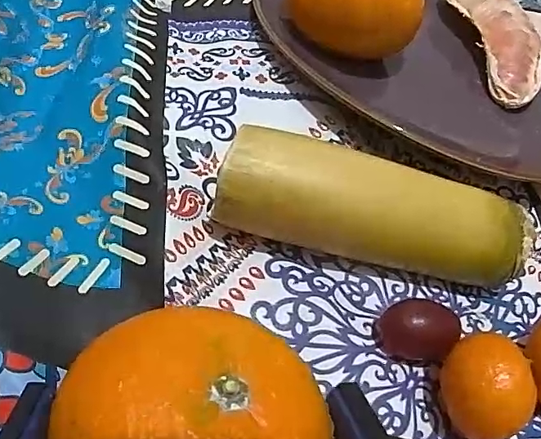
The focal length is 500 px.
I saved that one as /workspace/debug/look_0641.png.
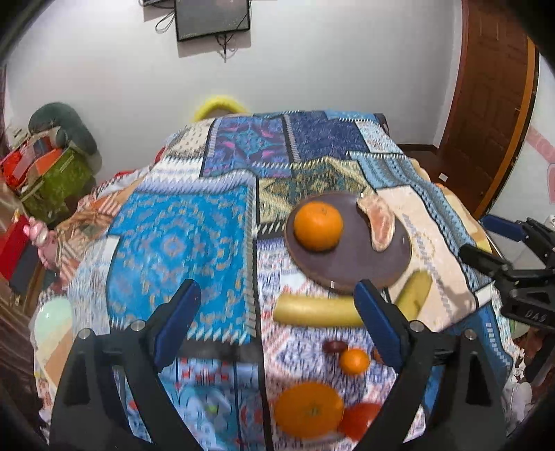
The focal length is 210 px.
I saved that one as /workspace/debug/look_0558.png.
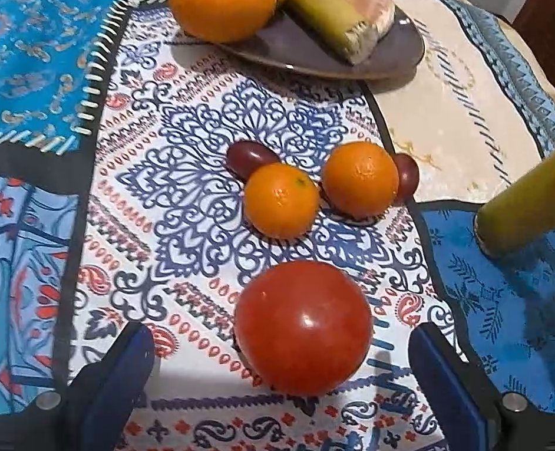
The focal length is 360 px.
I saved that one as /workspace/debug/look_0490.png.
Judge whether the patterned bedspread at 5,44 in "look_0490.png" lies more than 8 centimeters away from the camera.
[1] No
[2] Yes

[2] Yes

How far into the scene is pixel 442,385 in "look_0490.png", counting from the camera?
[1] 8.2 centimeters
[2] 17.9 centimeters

[1] 8.2 centimeters

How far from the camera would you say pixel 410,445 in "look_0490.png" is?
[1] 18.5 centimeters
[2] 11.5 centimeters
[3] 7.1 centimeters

[2] 11.5 centimeters

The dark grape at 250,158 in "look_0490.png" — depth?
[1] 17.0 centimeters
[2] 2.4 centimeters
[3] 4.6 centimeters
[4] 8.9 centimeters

[1] 17.0 centimeters

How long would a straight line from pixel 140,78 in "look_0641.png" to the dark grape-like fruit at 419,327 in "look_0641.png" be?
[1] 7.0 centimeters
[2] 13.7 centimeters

[2] 13.7 centimeters

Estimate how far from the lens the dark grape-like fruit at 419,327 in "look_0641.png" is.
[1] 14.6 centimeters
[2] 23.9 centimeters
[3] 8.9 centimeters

[1] 14.6 centimeters

